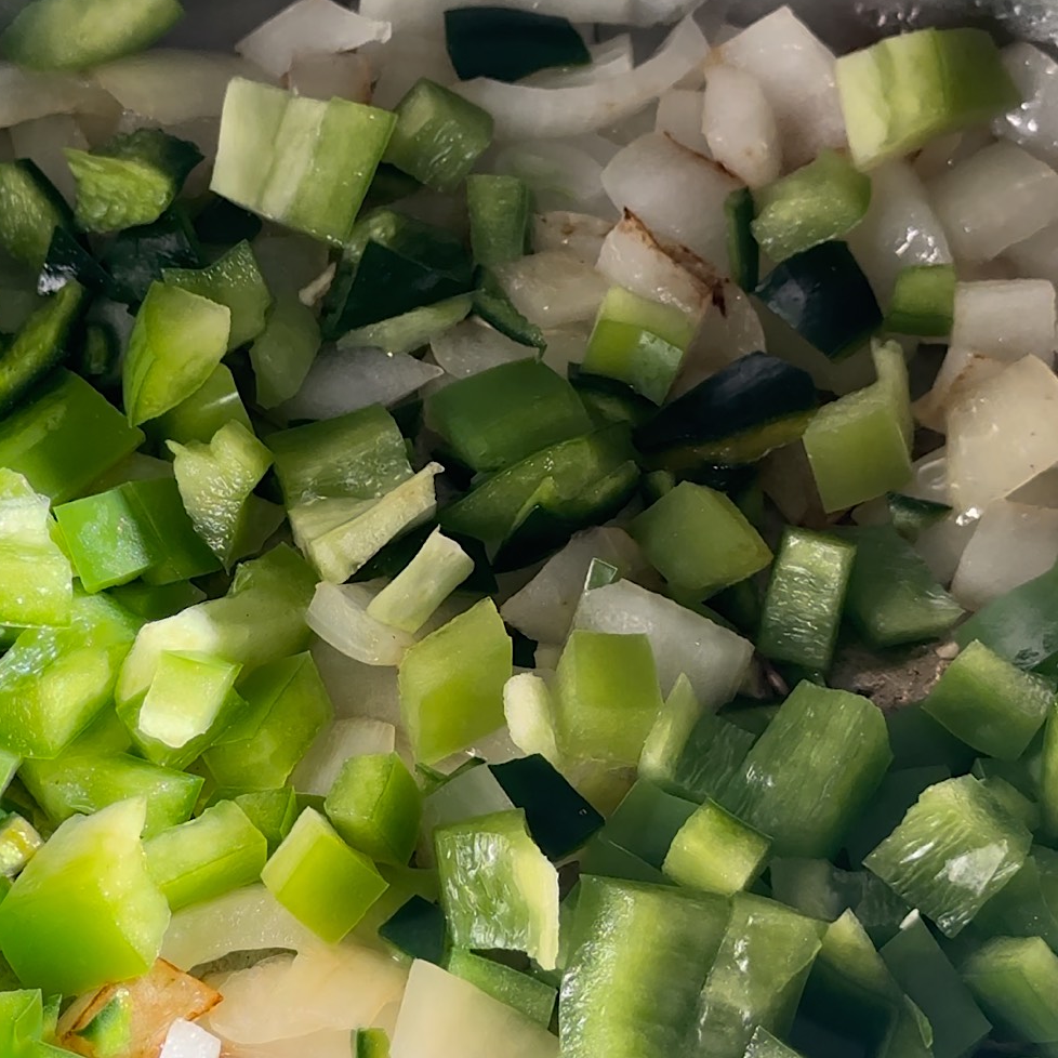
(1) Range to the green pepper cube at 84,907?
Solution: 18 centimeters
